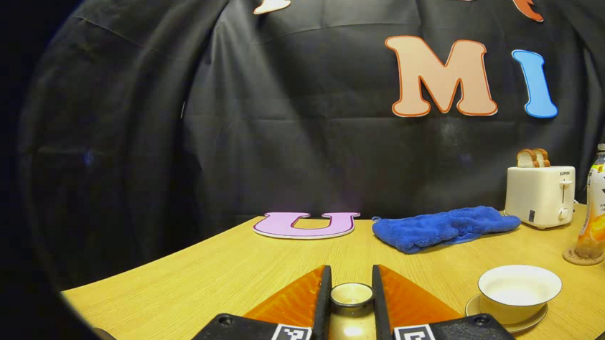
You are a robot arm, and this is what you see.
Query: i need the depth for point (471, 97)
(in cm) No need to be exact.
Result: approx. 56cm
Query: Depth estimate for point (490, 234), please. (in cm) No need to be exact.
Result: approx. 38cm
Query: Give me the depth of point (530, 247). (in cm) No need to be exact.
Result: approx. 25cm
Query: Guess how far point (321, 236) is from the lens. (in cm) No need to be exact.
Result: approx. 52cm
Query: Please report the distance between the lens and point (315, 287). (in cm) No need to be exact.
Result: approx. 13cm
